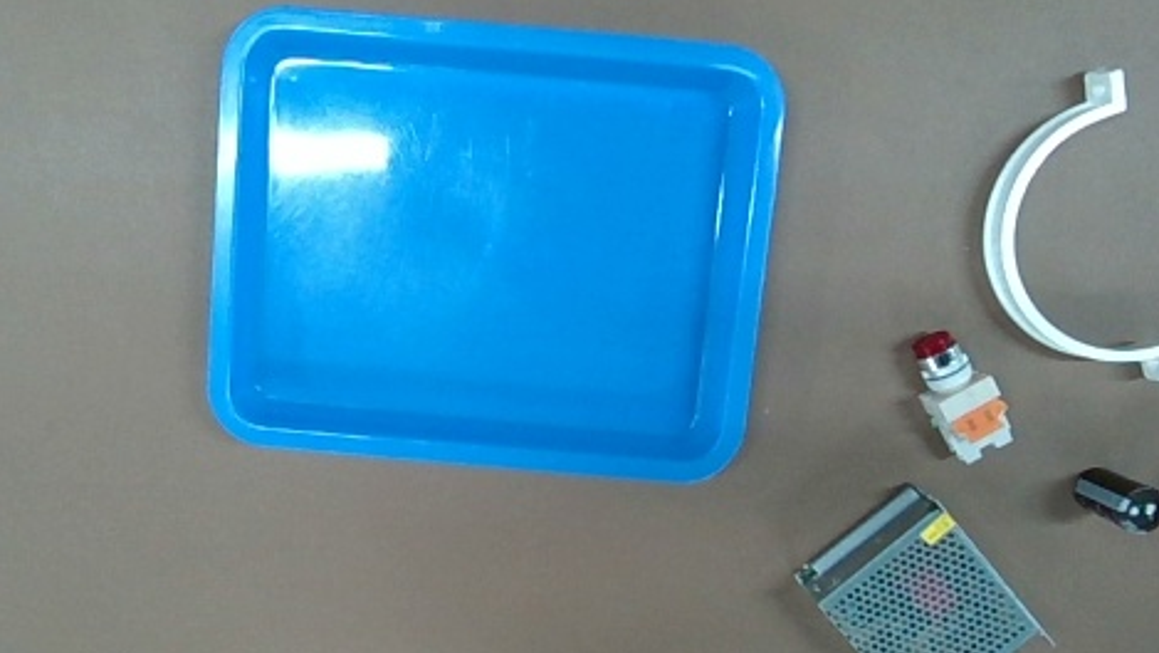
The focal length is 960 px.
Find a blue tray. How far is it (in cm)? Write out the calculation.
Location: (490, 233)
Endpoints: (215, 221), (764, 268)
Span in pixels = sqrt((764 - 215)^2 + (268 - 221)^2) = 551 px
Actual span: about 33.2 cm
Distance from the camera = focal length * actual span / span in pixels = 960 * 33.2 / 551 = 57.8 cm
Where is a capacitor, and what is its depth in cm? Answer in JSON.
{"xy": [1133, 505], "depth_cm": 57.0}
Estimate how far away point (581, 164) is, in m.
0.595
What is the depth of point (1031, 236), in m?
0.603
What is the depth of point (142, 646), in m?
0.645
